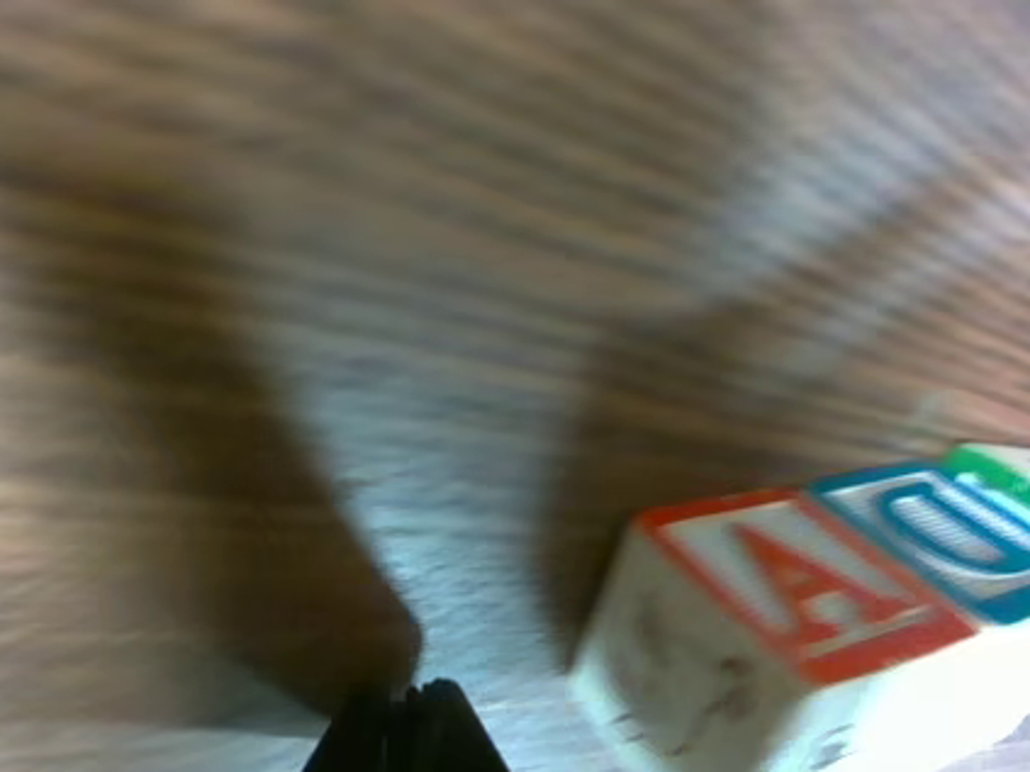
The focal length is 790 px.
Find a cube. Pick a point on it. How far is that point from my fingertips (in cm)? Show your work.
Where the fingertips would meet: at (403, 720), depth: about 9.5 cm
Cube: at (768, 673), depth: about 7.9 cm
Forward = object depth - fingertip depth = 7.9 - 9.5 = -1.6 cm
Right of the fingertips: about 3.7 cm
Down from the fingertips: about -1.0 cm
Straight-line distance = sqrt(forward^2 + right^2 + down^2) = sqrt((-1.6)^2 + 3.7^2 + (-1.0)^2) = 4.2 cm
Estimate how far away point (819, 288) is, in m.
0.091
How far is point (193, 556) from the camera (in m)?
0.074
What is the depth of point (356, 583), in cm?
8.5
